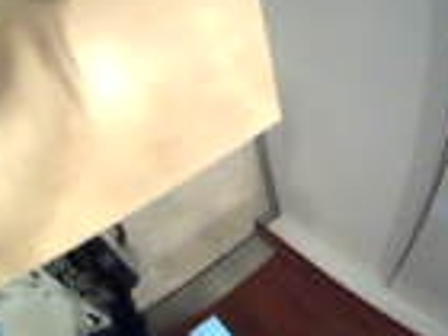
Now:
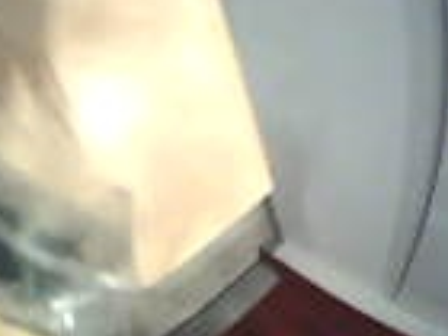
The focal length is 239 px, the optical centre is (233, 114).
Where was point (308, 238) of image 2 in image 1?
[307, 214]
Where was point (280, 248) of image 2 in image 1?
[275, 221]
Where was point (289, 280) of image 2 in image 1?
[284, 255]
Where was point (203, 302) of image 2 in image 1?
[196, 270]
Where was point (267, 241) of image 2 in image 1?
[264, 213]
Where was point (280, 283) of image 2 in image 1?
[274, 258]
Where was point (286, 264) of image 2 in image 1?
[282, 238]
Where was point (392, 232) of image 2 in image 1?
[397, 212]
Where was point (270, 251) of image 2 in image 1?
[266, 223]
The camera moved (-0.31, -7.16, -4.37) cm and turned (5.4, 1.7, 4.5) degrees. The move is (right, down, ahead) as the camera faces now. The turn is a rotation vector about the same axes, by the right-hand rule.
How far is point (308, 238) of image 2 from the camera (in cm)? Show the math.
Match in image 1: (307, 214)
Lens distortion: too large to triangulate
Depth by eye ≈ 122.2 cm
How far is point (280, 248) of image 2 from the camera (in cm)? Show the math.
Match in image 1: (275, 221)
Lens distortion: too large to triangulate
Depth by eye ≈ 144.8 cm
